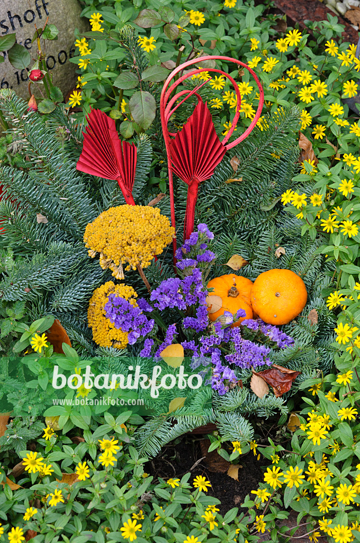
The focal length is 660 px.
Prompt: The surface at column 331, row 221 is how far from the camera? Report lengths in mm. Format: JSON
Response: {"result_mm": 868}

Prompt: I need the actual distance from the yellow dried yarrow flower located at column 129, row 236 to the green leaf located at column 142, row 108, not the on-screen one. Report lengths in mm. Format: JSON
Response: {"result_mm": 183}

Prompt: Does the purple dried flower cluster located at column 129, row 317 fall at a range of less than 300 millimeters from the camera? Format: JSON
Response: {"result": false}

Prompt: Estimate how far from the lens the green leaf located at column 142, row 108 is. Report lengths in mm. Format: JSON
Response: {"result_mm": 841}

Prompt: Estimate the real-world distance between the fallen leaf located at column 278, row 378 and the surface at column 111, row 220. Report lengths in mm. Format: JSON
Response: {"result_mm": 276}

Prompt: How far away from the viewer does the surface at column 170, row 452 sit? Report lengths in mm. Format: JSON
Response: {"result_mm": 826}

